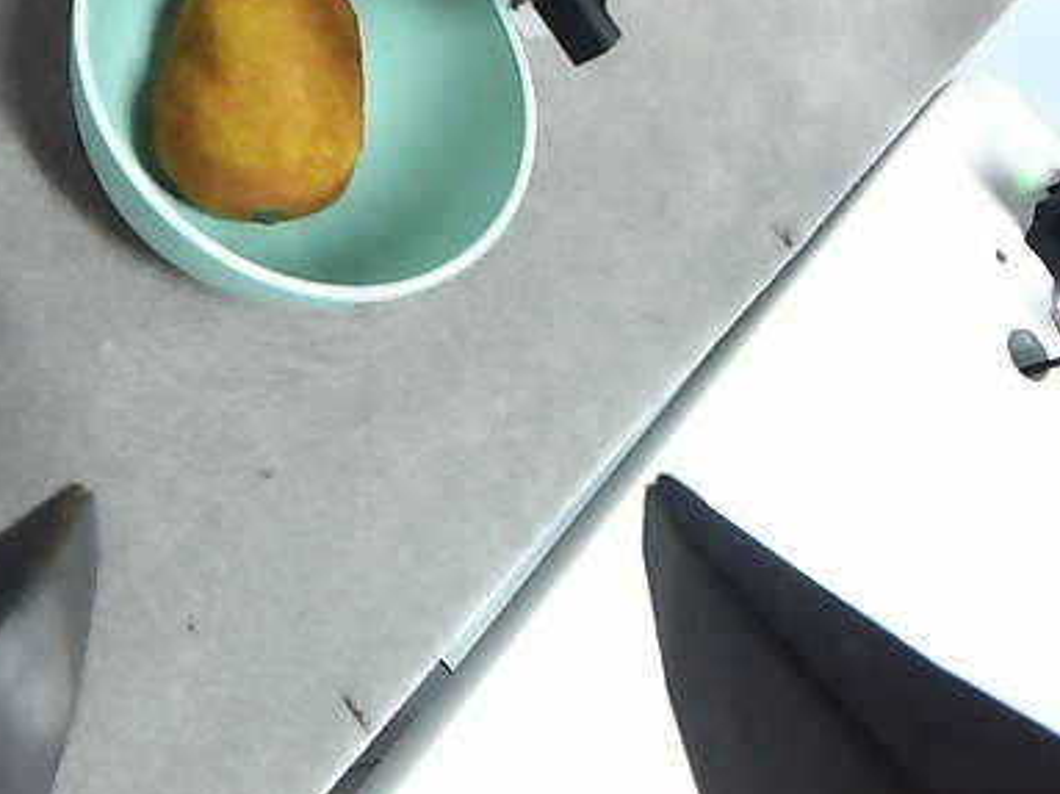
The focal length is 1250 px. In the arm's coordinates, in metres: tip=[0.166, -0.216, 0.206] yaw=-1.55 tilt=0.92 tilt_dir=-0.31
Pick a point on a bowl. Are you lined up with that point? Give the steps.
Bowl: pixel (438, 145)
Going straight down, the gripper lands at: (51, 726)
Gap right in the image: about 0.082 m
Gap up in the image: about 0.147 m
Image right, in the arm's axes = (cos(yaw), sin(yaw)) = (cos(-1.55), sin(-1.55)) = (0.021, -1.000)
Image up, in the arm's axes = (-sin(yaw), cos(yaw)) = (1.000, 0.021)
Move = gap right * image right + gap up * image up = 0.082 * (0.021, -1.000) + 0.147 * (1.000, 0.021) = (0.149, -0.079) m
Target = tip + move = (0.166, -0.216) + (0.149, -0.079) = (0.315, -0.295) m
Length of the move = sqrt(0.149^2 + (-0.079)^2) = 0.169 m
Lined up (within 0.02 m)? 0.169 >= 0.02, so no
